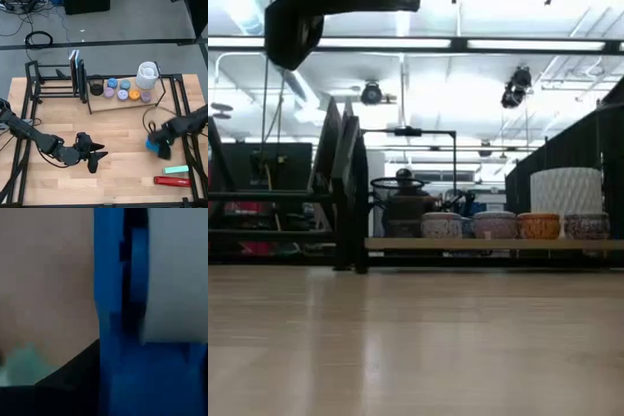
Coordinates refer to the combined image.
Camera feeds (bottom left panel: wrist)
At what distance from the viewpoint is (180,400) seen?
0.222ft

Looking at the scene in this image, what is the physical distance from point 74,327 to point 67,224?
0.072 metres

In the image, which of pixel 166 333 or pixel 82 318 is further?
pixel 82 318

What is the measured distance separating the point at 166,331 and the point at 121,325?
0.052 feet

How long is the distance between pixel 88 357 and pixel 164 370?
1.22 inches

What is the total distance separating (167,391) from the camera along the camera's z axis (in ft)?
0.225

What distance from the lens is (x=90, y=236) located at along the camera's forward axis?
4.45 inches

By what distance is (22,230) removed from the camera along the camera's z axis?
0.411 feet

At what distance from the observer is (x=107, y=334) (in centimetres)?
6.8

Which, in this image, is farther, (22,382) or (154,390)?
(22,382)

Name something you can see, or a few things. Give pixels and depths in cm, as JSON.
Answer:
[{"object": "white tape roll", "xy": [193, 271], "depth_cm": 4.9}]

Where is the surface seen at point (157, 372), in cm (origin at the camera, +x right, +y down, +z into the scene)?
(2.0, 2.3, 6.9)

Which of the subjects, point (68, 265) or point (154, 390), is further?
point (68, 265)

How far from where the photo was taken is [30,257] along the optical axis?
0.434ft

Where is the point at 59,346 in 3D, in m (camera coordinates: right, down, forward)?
(-0.036, 0.029, 0.162)

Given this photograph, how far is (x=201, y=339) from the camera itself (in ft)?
0.198

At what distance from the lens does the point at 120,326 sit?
6.6 centimetres
